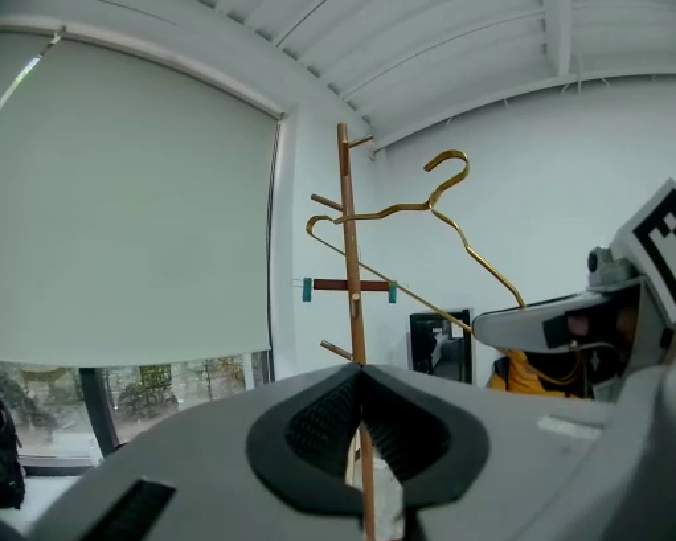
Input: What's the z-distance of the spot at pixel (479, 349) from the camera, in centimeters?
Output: Around 123.9 cm
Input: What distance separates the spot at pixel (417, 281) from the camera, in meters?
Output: Around 1.628 m
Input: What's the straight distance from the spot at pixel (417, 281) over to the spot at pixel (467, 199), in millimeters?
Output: Around 809 mm
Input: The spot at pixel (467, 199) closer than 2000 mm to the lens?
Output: Yes
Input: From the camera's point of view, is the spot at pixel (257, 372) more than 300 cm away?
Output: No
